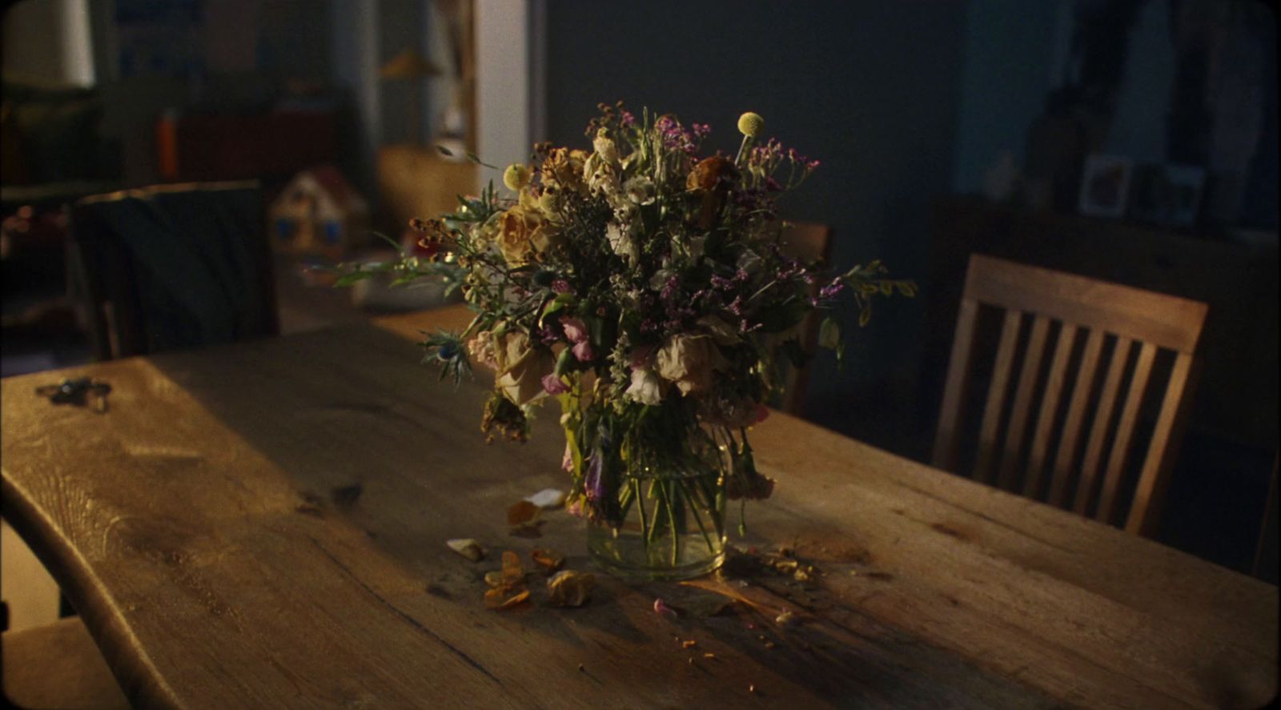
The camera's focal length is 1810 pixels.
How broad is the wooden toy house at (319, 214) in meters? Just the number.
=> 0.27
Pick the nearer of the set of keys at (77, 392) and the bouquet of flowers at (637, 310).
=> bouquet of flowers
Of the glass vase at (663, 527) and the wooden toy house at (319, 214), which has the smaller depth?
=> glass vase
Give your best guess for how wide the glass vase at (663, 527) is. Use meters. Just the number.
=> 0.12
